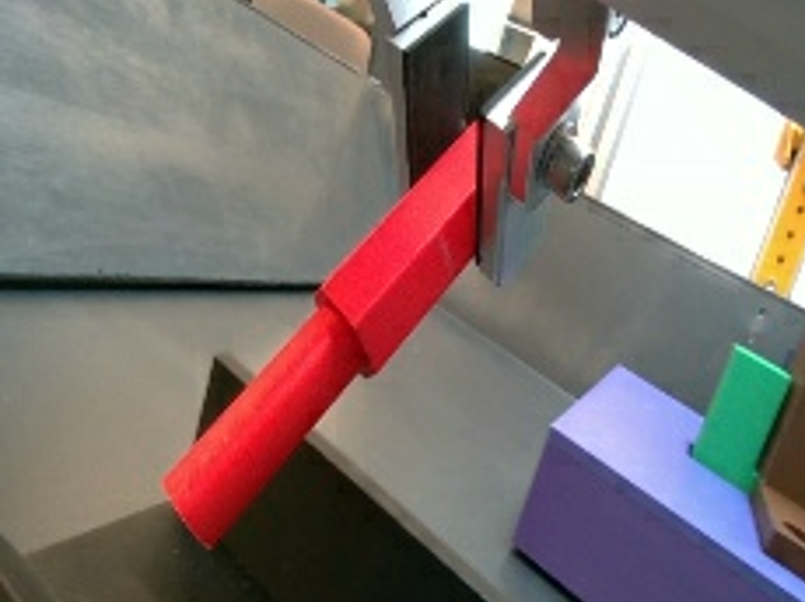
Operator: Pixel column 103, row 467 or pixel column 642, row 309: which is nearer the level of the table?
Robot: Pixel column 103, row 467.
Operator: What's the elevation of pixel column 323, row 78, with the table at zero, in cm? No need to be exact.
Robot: 13 cm.
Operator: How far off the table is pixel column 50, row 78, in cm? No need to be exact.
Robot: 7 cm.
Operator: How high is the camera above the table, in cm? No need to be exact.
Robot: 12 cm.
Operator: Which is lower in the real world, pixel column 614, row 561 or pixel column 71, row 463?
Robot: Pixel column 71, row 463.
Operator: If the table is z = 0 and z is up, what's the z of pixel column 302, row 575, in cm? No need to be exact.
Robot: 2 cm.
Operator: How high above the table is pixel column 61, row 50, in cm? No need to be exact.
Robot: 8 cm.
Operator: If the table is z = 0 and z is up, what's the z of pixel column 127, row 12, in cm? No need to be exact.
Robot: 11 cm.
